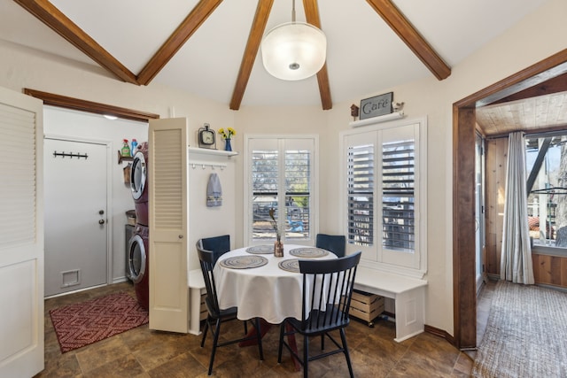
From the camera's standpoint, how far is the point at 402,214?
285 centimetres

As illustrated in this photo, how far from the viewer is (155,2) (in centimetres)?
201

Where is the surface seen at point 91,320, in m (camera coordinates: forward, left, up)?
(2.86, 2.04, -1.41)

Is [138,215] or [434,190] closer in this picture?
[434,190]

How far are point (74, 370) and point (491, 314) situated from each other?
408 cm

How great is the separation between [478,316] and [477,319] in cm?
8

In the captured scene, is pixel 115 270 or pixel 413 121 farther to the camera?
pixel 115 270

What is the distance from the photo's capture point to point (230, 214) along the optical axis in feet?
11.3

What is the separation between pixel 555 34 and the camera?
154 cm

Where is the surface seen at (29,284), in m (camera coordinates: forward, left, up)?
(1.95, 1.85, -0.70)

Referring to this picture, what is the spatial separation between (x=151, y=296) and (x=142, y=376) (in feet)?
2.46

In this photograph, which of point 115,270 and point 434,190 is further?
point 115,270

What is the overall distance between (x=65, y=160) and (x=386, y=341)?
175 inches

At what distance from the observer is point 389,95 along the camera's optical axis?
2939 mm

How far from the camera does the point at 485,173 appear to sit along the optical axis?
4391 mm

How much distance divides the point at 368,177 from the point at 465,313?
61.7 inches

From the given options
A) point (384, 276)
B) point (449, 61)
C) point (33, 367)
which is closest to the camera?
point (33, 367)

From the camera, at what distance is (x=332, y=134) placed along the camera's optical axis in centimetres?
344

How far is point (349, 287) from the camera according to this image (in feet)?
7.26

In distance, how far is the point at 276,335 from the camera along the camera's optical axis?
2574 millimetres

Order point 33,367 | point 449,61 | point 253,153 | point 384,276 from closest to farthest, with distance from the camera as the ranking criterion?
1. point 33,367
2. point 449,61
3. point 384,276
4. point 253,153

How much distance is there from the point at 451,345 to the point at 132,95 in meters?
3.82

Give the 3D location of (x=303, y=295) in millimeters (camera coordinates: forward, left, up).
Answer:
(1743, -130, -691)
